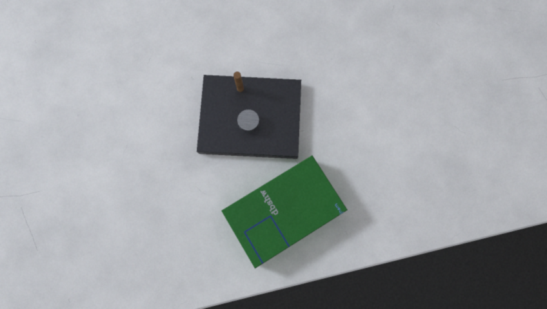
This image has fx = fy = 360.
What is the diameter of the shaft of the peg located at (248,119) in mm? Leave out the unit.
22
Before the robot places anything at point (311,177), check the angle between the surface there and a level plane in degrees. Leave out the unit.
0
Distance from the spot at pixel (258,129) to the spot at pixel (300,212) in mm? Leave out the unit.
97
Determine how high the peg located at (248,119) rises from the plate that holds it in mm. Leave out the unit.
14
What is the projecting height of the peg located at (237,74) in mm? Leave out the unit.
37
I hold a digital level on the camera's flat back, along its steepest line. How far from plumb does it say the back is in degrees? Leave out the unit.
80
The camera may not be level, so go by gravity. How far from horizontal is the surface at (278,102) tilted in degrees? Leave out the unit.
0
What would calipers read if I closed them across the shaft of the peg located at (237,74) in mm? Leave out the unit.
7
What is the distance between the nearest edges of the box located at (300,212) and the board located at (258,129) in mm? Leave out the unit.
7
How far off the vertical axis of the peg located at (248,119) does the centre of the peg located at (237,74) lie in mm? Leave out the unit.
40
